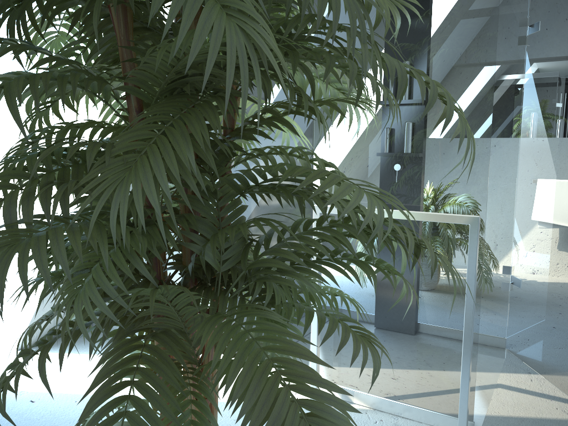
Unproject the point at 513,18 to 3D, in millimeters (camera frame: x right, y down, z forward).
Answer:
(1194, -1010, 2555)

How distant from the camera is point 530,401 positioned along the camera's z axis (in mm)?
2157

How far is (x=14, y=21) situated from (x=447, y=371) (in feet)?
5.88

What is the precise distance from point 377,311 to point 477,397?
65 cm

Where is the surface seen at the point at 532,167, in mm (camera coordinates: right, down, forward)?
(1255, -231, 2487)

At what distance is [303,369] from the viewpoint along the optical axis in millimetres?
648

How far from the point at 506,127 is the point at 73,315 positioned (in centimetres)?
232

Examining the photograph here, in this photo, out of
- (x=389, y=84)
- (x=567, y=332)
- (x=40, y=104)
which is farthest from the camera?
(x=567, y=332)

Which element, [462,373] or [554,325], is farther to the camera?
[554,325]

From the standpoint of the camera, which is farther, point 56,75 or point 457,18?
point 457,18

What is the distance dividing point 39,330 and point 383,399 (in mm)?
1843

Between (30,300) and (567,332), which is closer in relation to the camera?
(567,332)

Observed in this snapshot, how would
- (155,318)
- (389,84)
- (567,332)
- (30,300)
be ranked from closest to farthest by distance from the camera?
(155,318), (389,84), (567,332), (30,300)

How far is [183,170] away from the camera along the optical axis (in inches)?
28.4

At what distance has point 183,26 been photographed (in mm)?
509

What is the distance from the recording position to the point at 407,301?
196cm

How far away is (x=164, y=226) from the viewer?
2.63 feet

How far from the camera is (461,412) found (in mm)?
1763

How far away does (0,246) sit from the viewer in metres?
0.58

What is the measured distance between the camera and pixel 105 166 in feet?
2.13

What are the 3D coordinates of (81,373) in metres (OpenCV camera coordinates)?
(-0.98, 0.77, 2.37)

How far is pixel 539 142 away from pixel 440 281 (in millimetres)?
1052

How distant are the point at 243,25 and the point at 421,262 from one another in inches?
61.2
